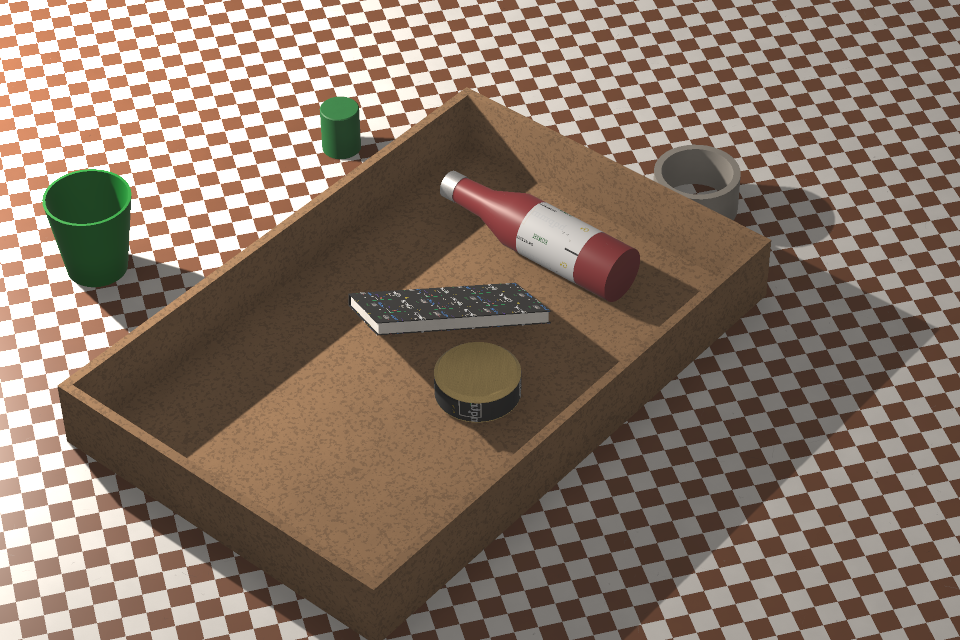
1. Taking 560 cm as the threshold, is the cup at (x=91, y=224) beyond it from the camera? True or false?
False
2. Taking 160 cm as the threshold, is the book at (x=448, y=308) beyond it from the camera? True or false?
True
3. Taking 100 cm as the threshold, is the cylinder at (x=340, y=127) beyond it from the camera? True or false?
True
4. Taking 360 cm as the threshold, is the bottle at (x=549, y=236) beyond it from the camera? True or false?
False
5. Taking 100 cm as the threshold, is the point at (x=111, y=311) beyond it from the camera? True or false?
True
